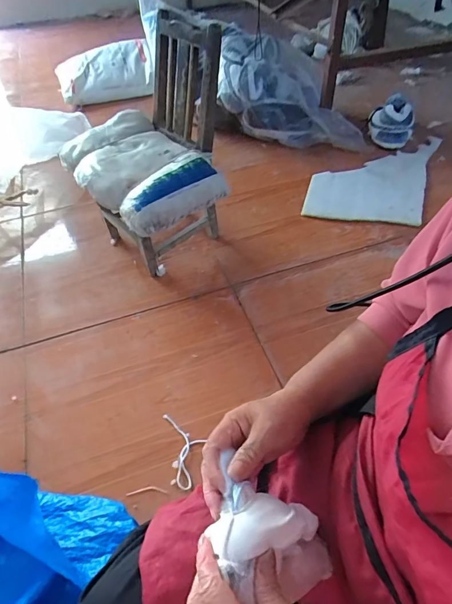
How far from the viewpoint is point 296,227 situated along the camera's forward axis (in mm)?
1286

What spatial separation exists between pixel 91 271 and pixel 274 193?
704 millimetres

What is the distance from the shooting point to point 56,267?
4.010 ft

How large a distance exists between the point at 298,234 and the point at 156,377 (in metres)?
0.654

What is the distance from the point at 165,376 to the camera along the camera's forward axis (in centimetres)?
97.1

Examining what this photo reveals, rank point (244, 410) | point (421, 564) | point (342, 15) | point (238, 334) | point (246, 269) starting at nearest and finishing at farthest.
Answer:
point (421, 564), point (244, 410), point (238, 334), point (246, 269), point (342, 15)

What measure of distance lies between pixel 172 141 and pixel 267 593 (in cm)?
103.5

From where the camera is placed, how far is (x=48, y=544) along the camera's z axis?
687 mm

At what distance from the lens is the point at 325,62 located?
1.471 meters

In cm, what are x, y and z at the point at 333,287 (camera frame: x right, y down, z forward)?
(31.1, -4.2, 112.2)

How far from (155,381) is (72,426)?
0.696ft

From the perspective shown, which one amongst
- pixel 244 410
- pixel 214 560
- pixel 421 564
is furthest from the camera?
pixel 244 410

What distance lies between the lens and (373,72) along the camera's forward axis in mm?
1910

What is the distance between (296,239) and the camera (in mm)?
1252

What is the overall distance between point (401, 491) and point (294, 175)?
1391mm

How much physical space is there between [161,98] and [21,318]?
753 mm

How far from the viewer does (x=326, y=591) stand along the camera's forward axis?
0.377 m

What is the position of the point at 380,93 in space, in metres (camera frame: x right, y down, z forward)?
(0.741, -0.999, 1.865)

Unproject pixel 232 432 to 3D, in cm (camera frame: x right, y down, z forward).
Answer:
(0.6, 12.9, 38.4)

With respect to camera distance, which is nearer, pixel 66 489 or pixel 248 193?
pixel 66 489

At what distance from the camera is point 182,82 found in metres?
1.020

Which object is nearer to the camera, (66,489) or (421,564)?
(421,564)

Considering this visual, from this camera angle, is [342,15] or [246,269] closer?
[246,269]
